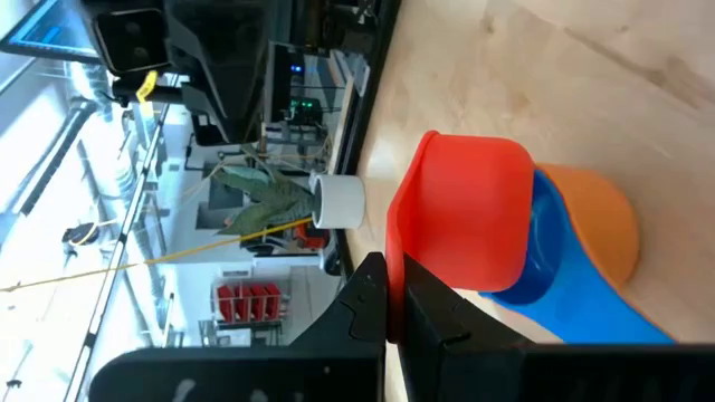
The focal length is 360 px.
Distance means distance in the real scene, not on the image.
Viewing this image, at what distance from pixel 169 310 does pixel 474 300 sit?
507.4 cm

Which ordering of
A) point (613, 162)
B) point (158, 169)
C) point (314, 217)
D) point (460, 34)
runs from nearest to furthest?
point (613, 162)
point (460, 34)
point (314, 217)
point (158, 169)

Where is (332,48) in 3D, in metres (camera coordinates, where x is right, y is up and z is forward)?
(-0.041, 0.229, 0.529)

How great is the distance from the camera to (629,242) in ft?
0.59

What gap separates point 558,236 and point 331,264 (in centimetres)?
59.0

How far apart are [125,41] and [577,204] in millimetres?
293

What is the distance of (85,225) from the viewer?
12.985 ft

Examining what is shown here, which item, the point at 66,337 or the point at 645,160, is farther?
the point at 66,337

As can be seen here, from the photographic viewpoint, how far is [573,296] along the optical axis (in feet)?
0.53

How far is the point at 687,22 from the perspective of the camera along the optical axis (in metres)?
0.17

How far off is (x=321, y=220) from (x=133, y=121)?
467.0 cm

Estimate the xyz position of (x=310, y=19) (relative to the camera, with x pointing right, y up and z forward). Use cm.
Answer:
(-6.8, 25.1, 48.9)

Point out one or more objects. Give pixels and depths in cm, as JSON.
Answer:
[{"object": "orange cup", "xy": [609, 228], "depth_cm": 17.5}, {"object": "blue cup", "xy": [559, 284], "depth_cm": 16.6}]

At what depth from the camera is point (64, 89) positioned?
381.0 cm

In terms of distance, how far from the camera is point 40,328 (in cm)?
322.4

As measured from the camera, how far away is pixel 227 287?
4855 millimetres

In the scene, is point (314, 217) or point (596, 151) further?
point (314, 217)

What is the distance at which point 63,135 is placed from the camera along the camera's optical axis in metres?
3.65
